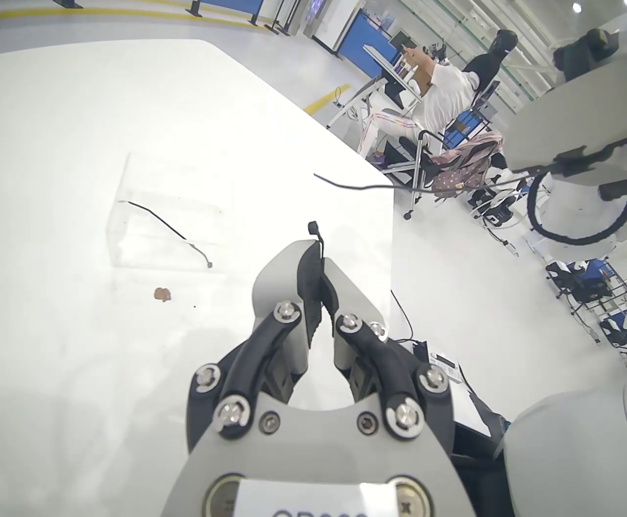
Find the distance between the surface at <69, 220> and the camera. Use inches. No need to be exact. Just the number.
7
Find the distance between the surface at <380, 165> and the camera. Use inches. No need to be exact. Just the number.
90
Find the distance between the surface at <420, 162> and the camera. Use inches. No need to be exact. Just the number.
79
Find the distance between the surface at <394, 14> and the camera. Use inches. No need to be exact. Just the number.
146
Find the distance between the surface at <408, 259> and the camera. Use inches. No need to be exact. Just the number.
69
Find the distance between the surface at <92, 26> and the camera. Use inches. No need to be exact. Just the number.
50
